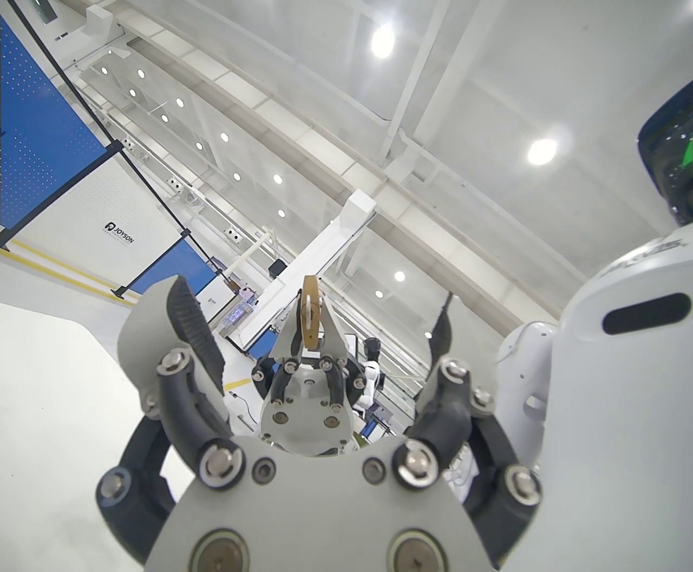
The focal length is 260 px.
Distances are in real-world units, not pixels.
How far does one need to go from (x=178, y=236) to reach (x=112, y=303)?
106.5cm

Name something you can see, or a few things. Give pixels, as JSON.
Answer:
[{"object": "lock", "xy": [310, 324]}]

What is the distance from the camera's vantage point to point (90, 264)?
247.8 centimetres

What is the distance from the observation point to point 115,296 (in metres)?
2.867

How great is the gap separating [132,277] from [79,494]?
11.640ft

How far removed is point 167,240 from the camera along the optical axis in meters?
3.146

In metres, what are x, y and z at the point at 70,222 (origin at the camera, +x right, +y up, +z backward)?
(-2.174, 0.567, -2.045)

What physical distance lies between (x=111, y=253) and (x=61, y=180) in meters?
0.982

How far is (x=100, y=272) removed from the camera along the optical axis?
105.06 inches

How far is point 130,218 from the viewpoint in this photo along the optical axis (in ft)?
8.201

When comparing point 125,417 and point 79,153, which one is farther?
point 79,153

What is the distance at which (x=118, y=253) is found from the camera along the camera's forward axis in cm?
267.6

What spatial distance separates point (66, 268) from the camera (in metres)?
2.298

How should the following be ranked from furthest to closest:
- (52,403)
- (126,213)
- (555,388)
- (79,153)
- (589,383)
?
1. (126,213)
2. (79,153)
3. (52,403)
4. (555,388)
5. (589,383)

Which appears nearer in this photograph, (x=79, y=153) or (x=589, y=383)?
(x=589, y=383)

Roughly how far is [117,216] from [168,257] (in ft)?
3.298

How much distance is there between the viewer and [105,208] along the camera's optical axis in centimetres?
223.0

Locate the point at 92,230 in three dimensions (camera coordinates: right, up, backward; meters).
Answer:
(-2.165, 0.544, -2.271)
